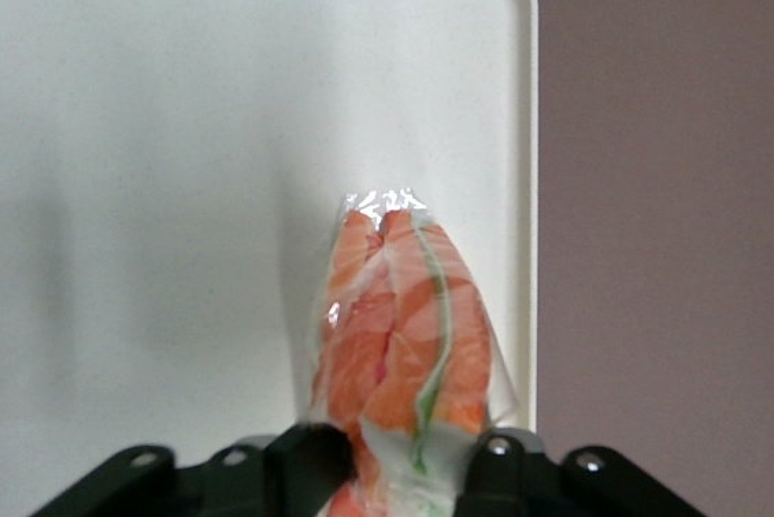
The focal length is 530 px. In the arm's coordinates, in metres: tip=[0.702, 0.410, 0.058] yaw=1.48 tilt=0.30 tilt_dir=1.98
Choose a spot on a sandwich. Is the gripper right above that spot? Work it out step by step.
Sandwich: pixel (406, 342)
Where the gripper would land: (411, 400)
Offset right in the picture ≈ -0.005 m
Offset up in the picture ≈ 0.022 m
Picture right, in the arm's axes = (cos(yaw), sin(yaw)) = (cos(1.48), sin(1.48)) = (0.091, 0.996)
Picture up, in the arm's axes = (-sin(yaw), cos(yaw)) = (-0.996, 0.091)
Move = offset right × picture right + offset up × picture up = -0.005 × (0.091, 0.996) + 0.022 × (-0.996, 0.091) = (-0.022, -0.003) m
Target = tip + move = (0.702, 0.410) + (-0.022, -0.003) = (0.680, 0.407) m
Distance to move = √((-0.022)² + (-0.003)²) = 0.022 m
Lined up (within 0.02 m)? 0.022 ≥ 0.02, so no
